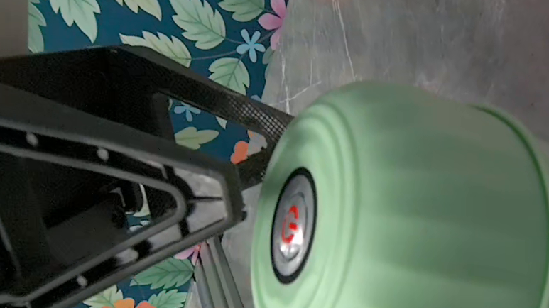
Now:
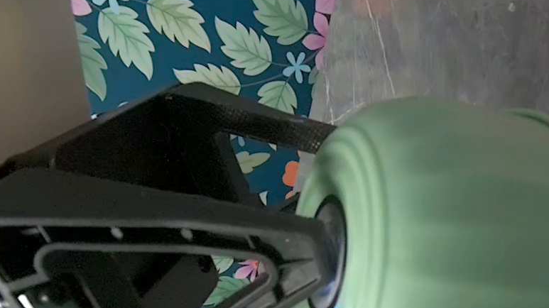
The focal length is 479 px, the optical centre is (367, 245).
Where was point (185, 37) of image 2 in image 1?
[133, 1]
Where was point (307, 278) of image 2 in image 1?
moved
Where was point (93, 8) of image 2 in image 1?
out of view
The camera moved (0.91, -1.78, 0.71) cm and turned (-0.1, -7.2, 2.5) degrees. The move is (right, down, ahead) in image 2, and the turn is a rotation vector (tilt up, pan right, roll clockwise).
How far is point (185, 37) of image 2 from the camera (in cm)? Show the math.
In image 1: (133, 1)
Lens distortion: small, but non-square pixels can throw off triangulation
Estimated depth ~ 52.3 cm
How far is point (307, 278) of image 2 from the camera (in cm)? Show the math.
In image 1: it moved, so can't triangulate
Estimated depth ~ 12.0 cm
